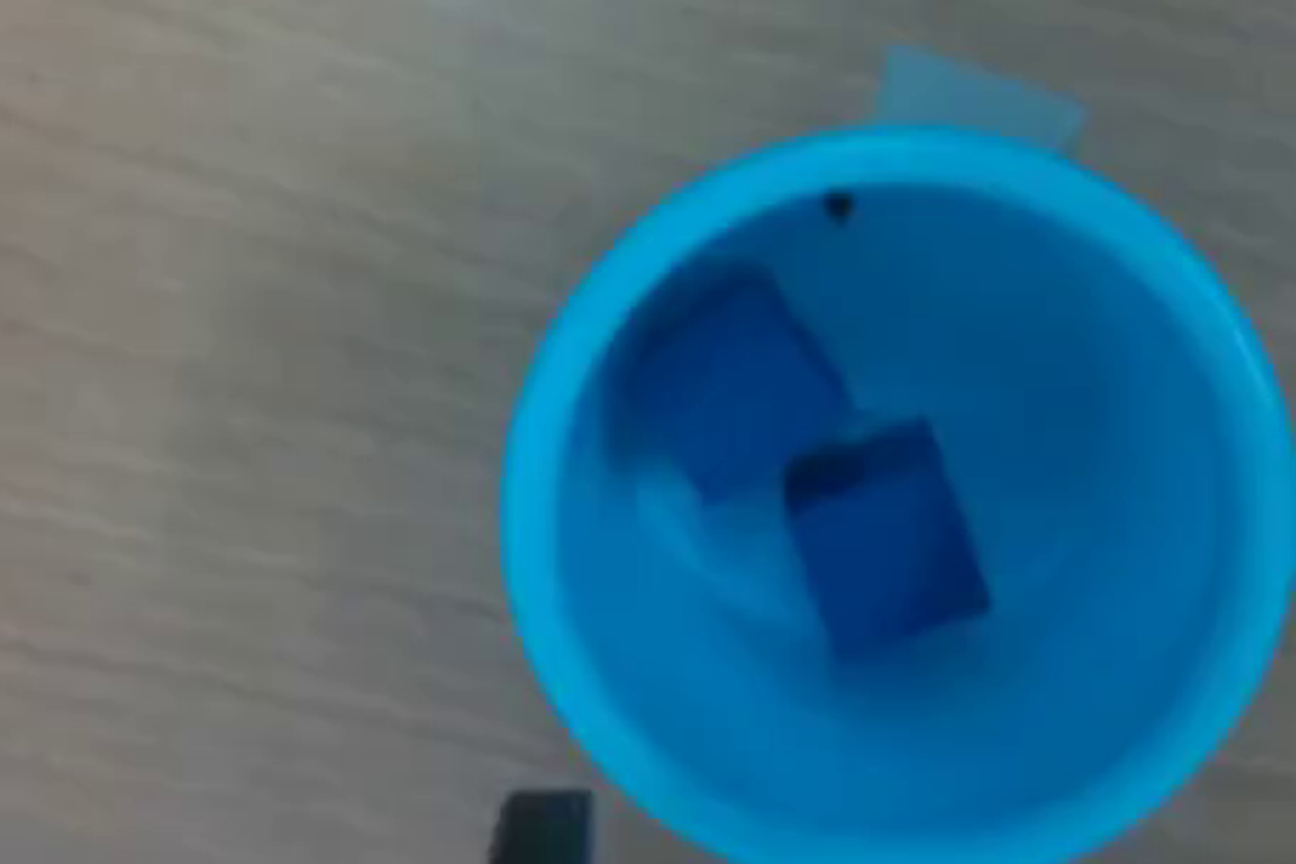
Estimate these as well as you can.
1. Tell me how wide the blue bin is.
99 mm
2. Find the distance between the blue bin and the camera.
223 mm
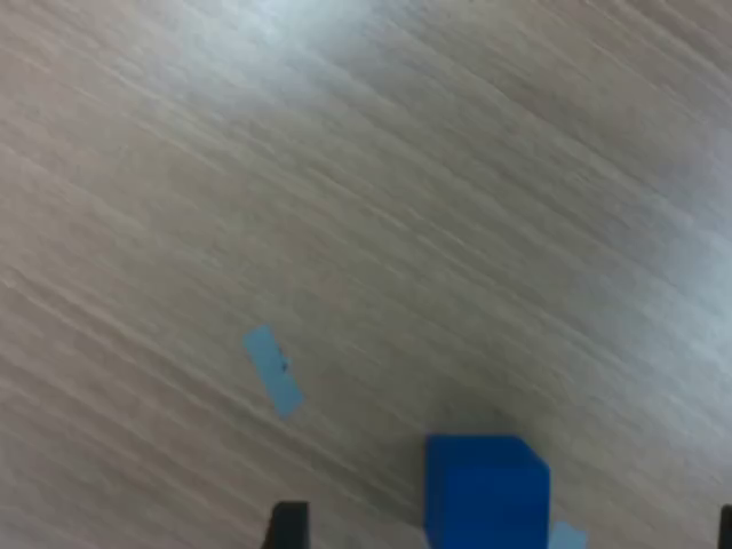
3. Find the distance between the pale blue tape strip and the camera.
184 mm
